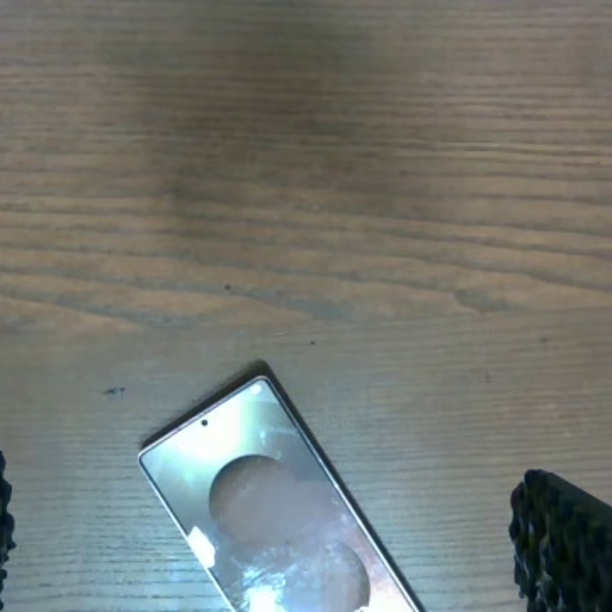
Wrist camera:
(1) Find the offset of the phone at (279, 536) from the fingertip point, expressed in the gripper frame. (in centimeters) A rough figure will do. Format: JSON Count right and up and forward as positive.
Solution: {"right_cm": 0, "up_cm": -15, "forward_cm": 13}
